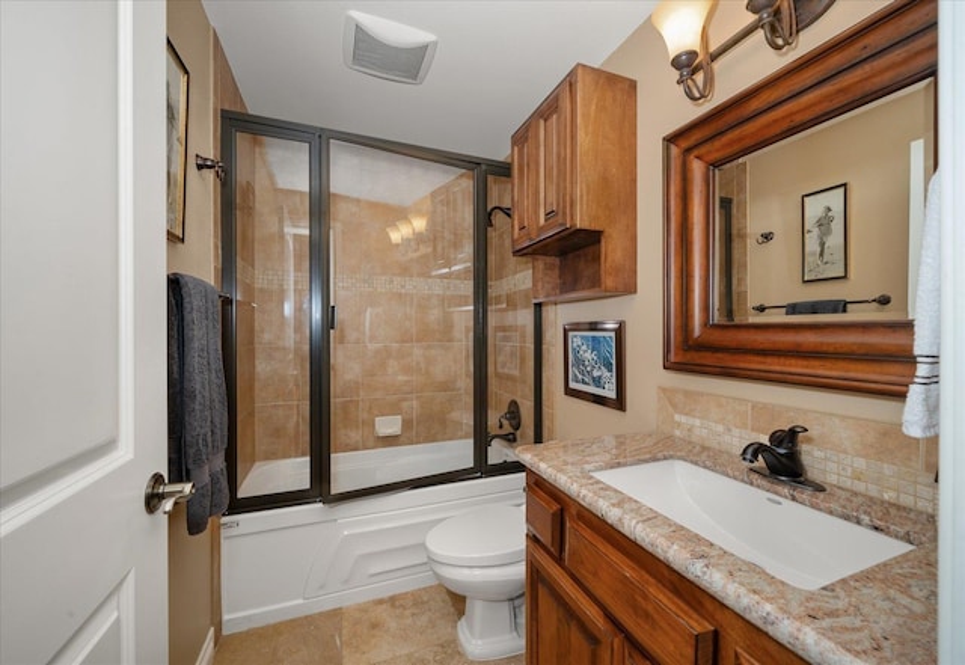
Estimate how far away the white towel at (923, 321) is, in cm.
42.1
